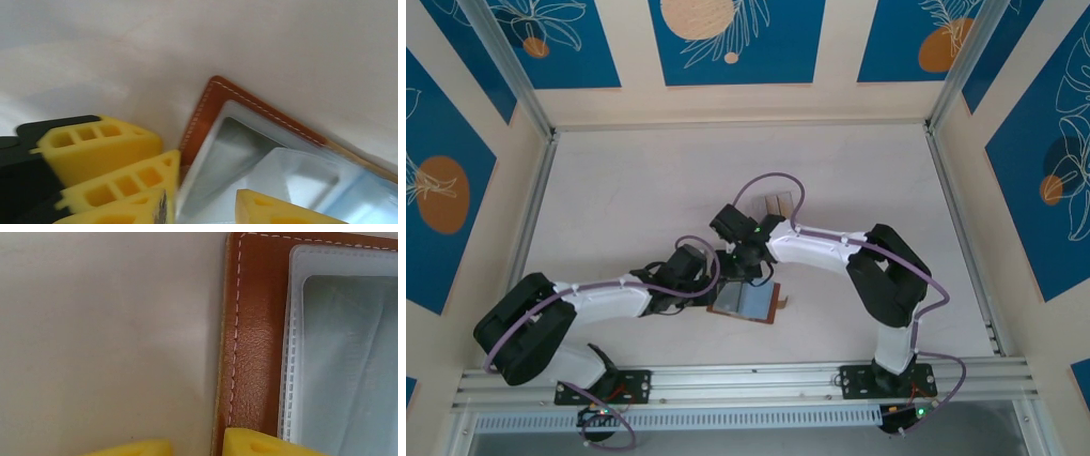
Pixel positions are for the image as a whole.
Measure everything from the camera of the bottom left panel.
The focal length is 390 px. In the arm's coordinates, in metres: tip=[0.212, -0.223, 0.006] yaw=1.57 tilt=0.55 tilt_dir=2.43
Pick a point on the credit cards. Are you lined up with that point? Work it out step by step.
Credit cards: pixel (355, 351)
Spot straight below the gripper: (191, 446)
Offset right in the image ≈ 0.040 m
Offset up in the image ≈ 0.021 m
Image right, in the arm's axes = (cos(yaw), sin(yaw)) = (cos(1.57), sin(1.57)) = (0.001, 1.000)
Image up, in the arm's axes = (-sin(yaw), cos(yaw)) = (-1.000, 0.001)
Move = offset right · image right + offset up · image up = 0.040 · (0.001, 1.000) + 0.021 · (-1.000, 0.001) = (-0.021, 0.040) m
Goal = tip + move = (0.212, -0.223) + (-0.021, 0.040) = (0.191, -0.183) m
Distance to move = √((-0.021)² + 0.040²) = 0.045 m
Lined up (within 0.02 m)? 0.045 ≥ 0.02, so no
